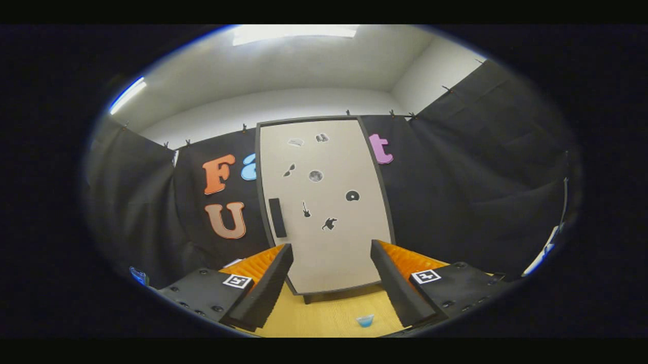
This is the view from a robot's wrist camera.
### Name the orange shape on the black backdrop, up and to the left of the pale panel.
It is a large letter F.

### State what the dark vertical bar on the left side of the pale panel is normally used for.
Pulling the door open.

### Estimate the true distance between the dark vertical handle @ (277,217) and the point at (346,206). Measure in meters.
0.245

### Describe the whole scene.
A two-fingered gripper reaches toward a pale, dark-edged door decorated with small black-and-white stickers, standing on a light wooden surface. Black cloth hangs behind it with colourful letters attached, and a small blue object lies on the surface in front. The view is a round fisheye image with a white wall and ceiling lights above.

